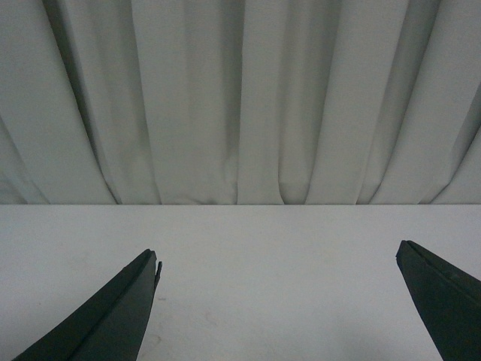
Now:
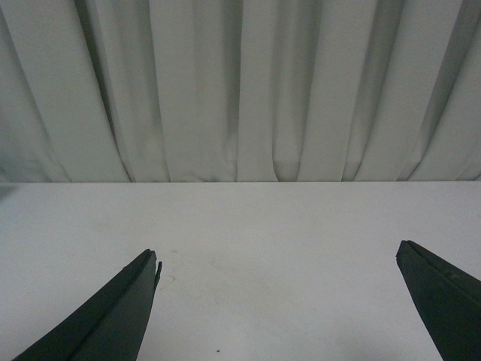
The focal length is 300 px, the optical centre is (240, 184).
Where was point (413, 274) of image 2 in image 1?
on the gripper
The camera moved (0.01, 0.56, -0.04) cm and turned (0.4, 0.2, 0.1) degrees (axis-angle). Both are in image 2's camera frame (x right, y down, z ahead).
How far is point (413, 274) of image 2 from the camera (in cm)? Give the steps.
Same point in image 1: it moves with the camera, so can't triangulate
Estimated depth: about 9.0 cm
